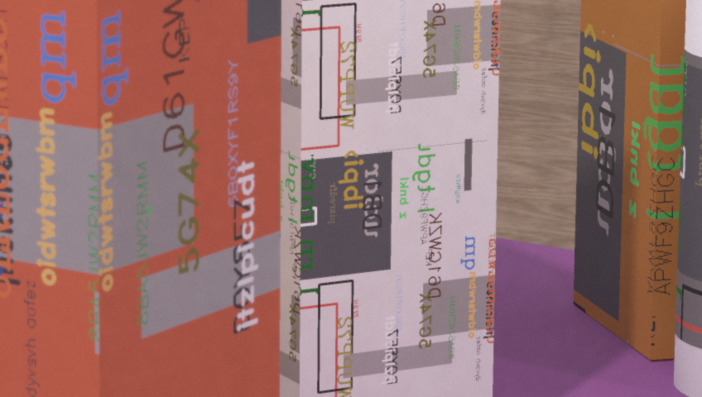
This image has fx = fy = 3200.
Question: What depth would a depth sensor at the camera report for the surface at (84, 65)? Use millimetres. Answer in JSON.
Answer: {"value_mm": 490}

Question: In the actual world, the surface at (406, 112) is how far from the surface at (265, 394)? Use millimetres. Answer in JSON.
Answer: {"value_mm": 285}

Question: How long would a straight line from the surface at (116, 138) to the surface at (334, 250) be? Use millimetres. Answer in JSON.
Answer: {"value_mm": 324}

